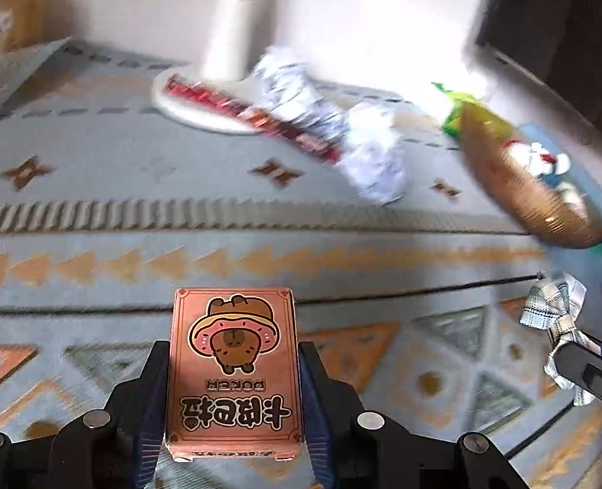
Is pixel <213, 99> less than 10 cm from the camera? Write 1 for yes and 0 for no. 0
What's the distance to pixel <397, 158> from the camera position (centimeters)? 29.2 cm, roughly.
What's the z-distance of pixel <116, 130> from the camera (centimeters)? It's about 27.2 cm away.
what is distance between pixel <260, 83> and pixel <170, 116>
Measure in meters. Best guess: 0.120 m.
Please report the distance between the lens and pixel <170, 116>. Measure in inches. I'd estimate 12.2 in.
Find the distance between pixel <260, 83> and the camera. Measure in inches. It's about 14.9 in away.
